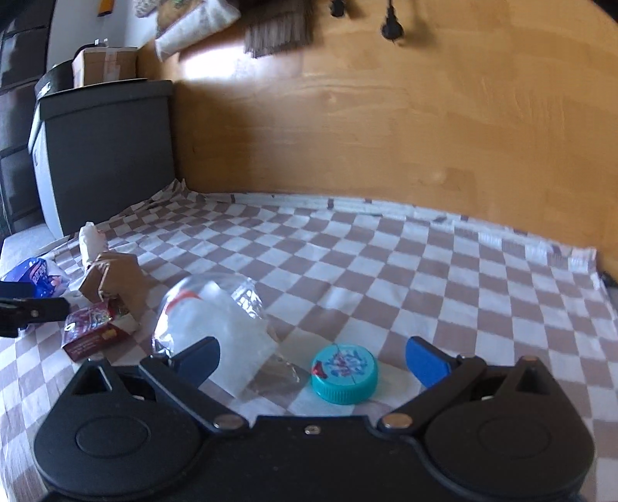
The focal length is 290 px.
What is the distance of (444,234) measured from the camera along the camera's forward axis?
0.400m

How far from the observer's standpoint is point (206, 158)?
632mm

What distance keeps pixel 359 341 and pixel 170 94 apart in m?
0.755

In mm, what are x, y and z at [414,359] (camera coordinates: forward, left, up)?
(116, -43, -40)

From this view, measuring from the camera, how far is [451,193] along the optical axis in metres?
0.399

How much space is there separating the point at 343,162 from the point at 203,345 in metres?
0.432

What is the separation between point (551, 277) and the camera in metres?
0.296

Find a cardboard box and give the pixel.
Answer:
(104, 66)

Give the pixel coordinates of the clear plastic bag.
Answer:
(220,324)

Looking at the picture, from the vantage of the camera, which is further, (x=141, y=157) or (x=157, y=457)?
(x=141, y=157)

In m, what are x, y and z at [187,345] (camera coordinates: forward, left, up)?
(0.204, 0.100, -0.060)

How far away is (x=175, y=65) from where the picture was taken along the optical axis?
55.9 centimetres

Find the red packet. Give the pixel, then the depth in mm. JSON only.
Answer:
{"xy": [97, 332], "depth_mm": 210}

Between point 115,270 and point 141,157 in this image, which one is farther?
point 141,157

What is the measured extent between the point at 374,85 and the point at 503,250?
1.050 ft

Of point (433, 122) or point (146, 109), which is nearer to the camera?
point (433, 122)

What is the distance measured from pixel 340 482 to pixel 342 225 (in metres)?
0.427

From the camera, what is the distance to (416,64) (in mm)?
331

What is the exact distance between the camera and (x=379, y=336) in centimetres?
23.9

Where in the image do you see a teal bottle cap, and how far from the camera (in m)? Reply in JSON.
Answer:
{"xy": [345, 373], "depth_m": 0.187}

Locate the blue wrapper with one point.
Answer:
(39,276)

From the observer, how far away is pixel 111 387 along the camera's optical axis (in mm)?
60
